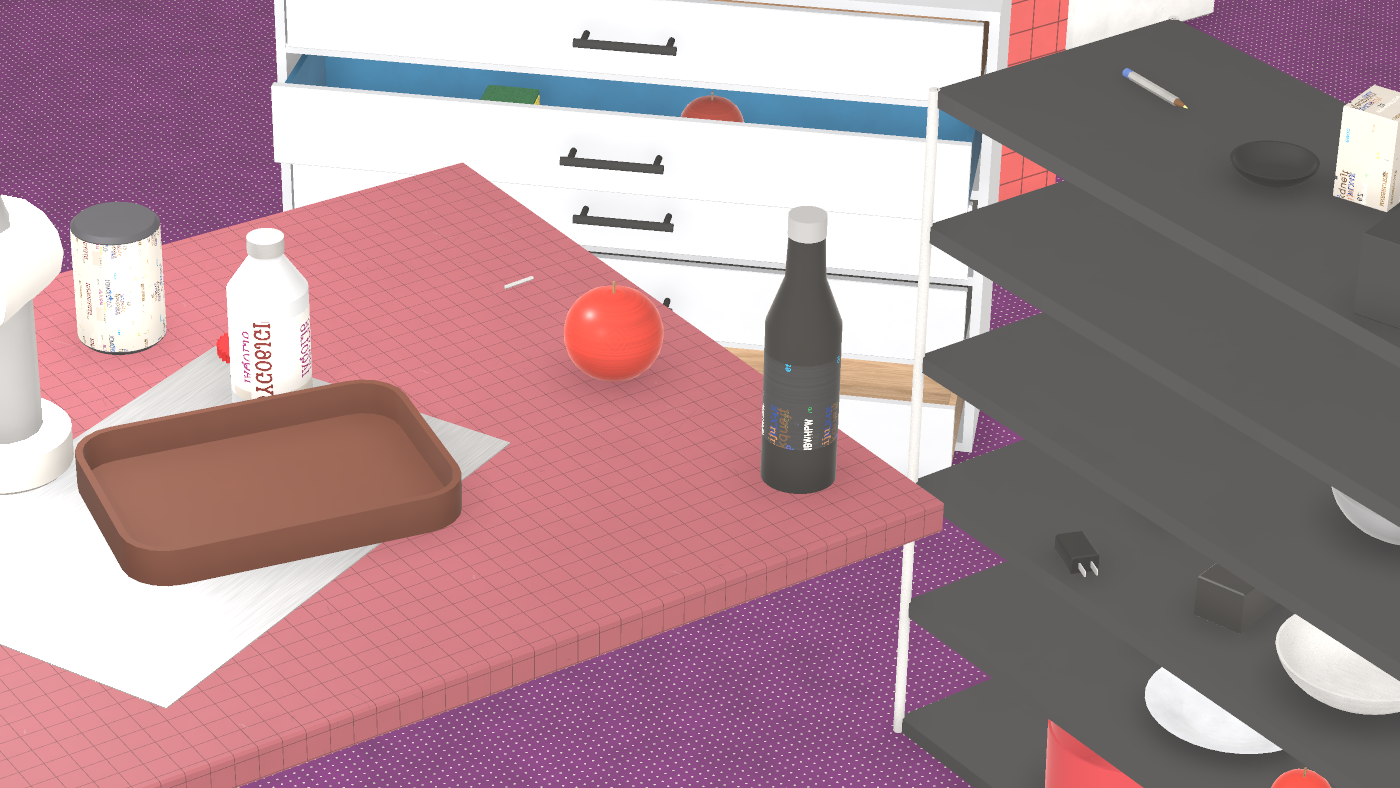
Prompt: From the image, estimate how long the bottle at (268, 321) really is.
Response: 0.14 metres

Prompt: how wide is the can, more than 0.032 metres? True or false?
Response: true

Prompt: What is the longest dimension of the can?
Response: 0.13 metres

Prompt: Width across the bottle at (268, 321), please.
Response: 0.06 metres

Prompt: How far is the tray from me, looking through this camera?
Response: 2.82 metres

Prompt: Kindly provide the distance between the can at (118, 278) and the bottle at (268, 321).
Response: 0.17 metres

